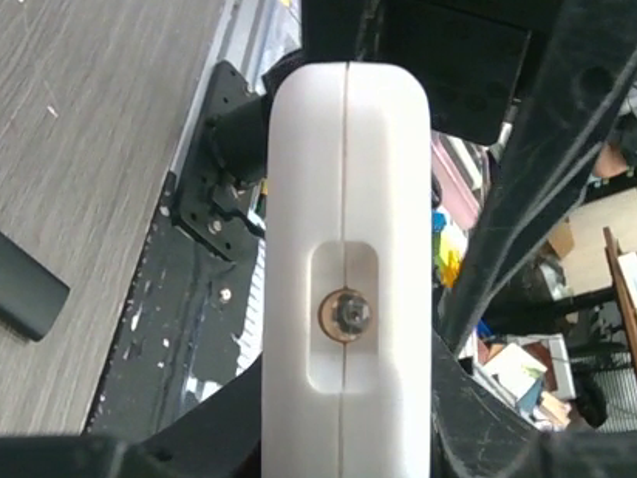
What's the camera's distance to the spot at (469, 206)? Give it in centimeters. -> 101.6
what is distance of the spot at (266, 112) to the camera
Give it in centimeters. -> 54.5
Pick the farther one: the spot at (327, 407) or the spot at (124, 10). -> spot at (124, 10)
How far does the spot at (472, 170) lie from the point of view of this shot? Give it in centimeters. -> 104.4
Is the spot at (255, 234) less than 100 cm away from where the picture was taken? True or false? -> True.
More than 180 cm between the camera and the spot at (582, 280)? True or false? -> True.
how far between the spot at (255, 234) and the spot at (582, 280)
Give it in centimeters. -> 366.6
